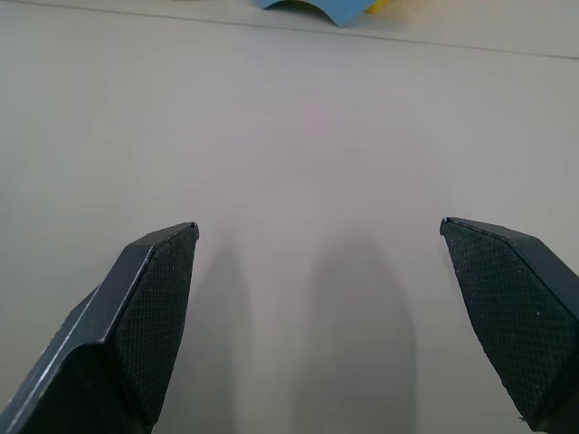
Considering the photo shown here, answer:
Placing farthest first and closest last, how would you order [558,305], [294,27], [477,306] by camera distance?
[294,27] > [477,306] > [558,305]

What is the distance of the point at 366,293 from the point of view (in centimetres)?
11.4

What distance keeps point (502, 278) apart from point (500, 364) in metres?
0.018

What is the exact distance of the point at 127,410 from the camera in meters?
0.062

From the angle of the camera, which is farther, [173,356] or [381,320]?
[381,320]

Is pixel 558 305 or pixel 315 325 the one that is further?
pixel 315 325

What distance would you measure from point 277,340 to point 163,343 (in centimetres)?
3.8

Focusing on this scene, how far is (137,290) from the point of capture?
6.3cm

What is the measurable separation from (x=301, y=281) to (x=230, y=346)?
0.099ft

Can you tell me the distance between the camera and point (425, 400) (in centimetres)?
9.4

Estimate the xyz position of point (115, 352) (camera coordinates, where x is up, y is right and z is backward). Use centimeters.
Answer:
(-2.2, -2.7, -5.7)

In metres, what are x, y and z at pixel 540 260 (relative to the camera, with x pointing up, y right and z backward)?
(-0.008, 0.048, -0.067)

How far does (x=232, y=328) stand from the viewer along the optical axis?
10.3 cm

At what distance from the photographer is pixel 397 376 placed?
0.099 m

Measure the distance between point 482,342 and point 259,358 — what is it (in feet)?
0.182

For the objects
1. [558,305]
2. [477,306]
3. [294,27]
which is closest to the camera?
[558,305]

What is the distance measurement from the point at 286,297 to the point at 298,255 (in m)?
0.017

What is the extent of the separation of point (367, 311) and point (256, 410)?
0.043 m

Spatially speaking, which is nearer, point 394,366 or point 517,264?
point 517,264

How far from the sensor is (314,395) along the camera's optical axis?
95 mm

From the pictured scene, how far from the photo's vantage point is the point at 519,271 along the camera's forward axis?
68mm

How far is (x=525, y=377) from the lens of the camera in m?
0.065

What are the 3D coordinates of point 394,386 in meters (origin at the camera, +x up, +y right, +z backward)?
(-0.047, 0.030, -0.097)
